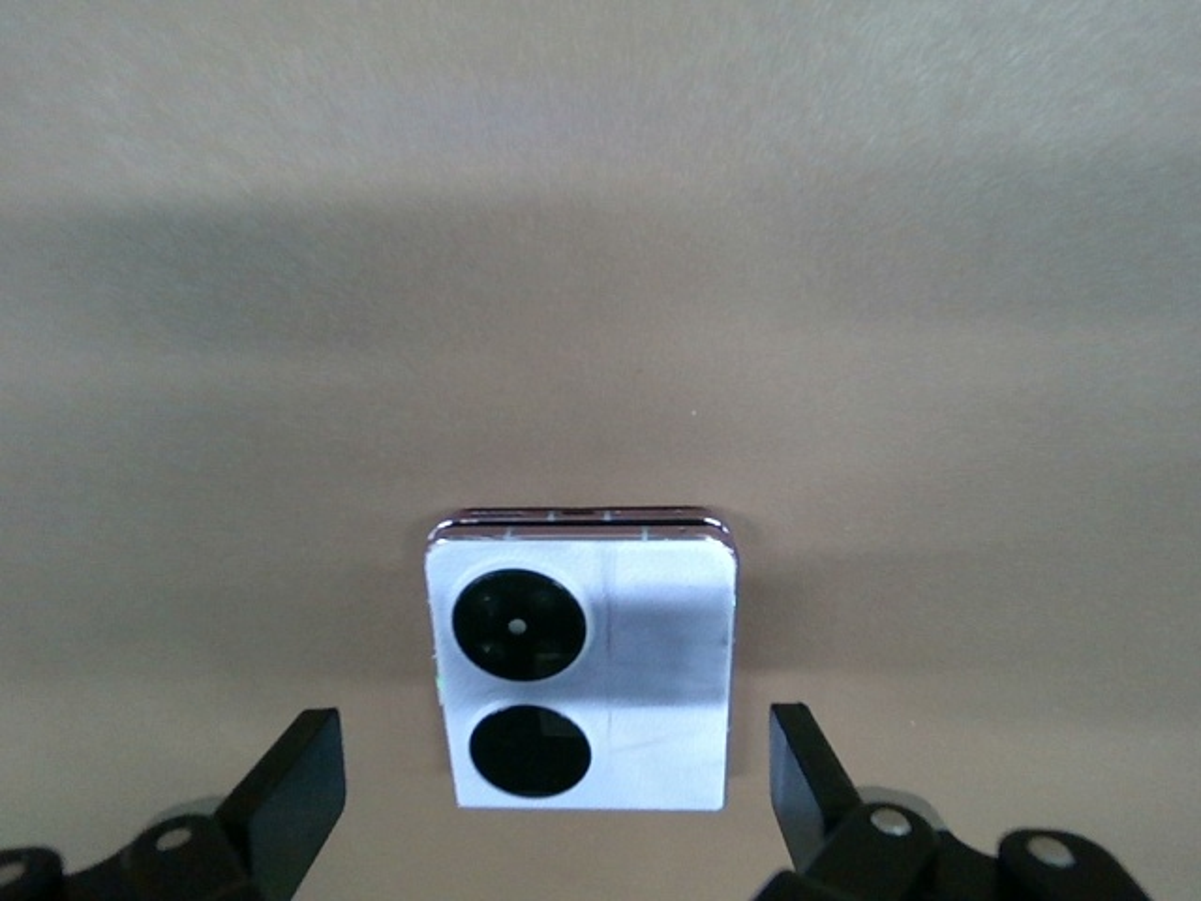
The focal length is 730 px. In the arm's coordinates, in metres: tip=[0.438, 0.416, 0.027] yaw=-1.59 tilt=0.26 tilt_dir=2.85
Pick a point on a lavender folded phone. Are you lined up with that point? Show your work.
Lavender folded phone: at (578, 671)
Where the gripper would land: (564, 677)
Error right in the image ≈ 0.004 m
Error up in the image ≈ 0.001 m
Image right, in the arm's axes = (cos(yaw), sin(yaw)) = (cos(-1.59), sin(-1.59)) = (-0.019, -1.000)
Image up, in the arm's axes = (-sin(yaw), cos(yaw)) = (1.000, -0.019)
Move = error right × image right + error up × image up = 0.004 × (-0.019, -1.000) + 0.001 × (1.000, -0.019) = (0.001, -0.004) m
Target = tip + move = (0.438, 0.416) + (0.001, -0.004) = (0.439, 0.412) m
Distance to move = √(0.001² + (-0.004)²) = 0.004 m
Lined up (within 0.02 m)? 0.004 < 0.02, so yes
